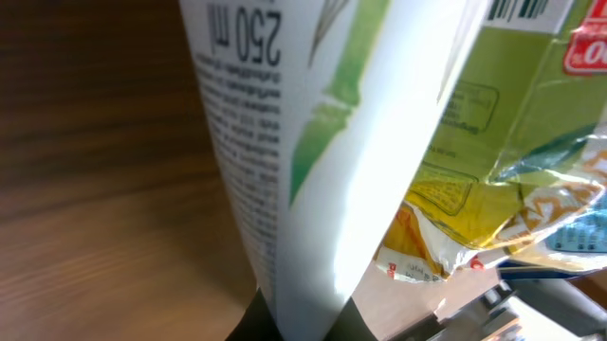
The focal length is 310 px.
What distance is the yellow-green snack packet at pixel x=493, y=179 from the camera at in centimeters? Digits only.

9.4

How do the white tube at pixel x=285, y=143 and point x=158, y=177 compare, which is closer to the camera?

white tube at pixel x=285, y=143

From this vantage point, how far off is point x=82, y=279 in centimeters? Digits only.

9.5

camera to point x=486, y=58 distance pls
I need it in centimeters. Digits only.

8.0

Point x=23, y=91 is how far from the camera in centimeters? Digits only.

6.2

